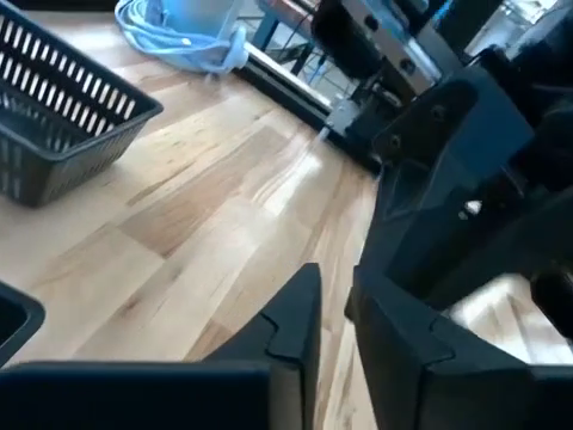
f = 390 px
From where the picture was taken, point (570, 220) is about 11.6 centimeters away.
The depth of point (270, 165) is 42.3 centimeters.
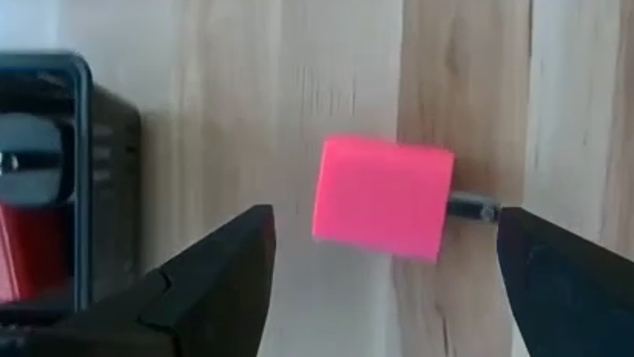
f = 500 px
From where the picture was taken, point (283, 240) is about 19.0 centimeters away.
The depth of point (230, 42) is 18.6 centimeters.
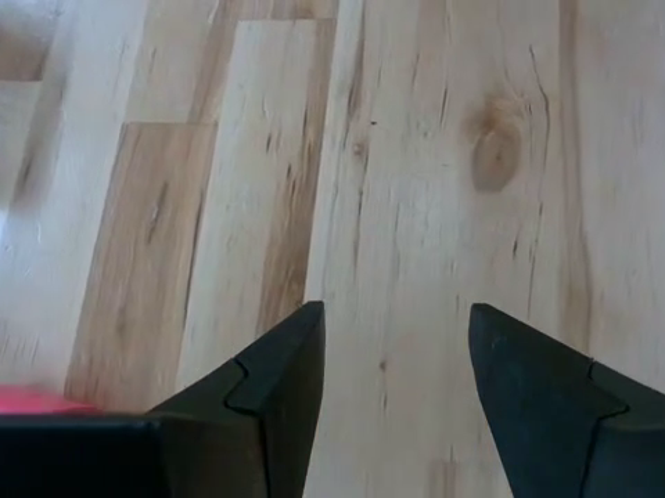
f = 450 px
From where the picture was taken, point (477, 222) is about 15.9 centimeters away.
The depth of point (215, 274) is 17.3 centimeters.
